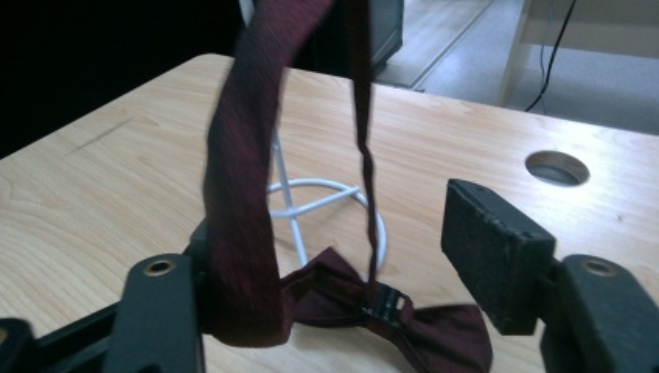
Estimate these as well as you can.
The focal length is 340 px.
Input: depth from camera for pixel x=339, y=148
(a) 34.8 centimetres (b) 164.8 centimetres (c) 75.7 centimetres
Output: a
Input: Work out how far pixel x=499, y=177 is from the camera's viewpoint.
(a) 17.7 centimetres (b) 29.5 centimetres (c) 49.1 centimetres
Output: b
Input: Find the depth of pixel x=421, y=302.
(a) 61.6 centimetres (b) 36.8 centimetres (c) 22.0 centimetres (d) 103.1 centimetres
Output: c
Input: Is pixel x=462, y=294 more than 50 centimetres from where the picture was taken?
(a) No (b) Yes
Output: a
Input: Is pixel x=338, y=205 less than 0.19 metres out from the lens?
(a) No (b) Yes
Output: a
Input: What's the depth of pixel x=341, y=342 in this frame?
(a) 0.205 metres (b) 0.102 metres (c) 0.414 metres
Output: a
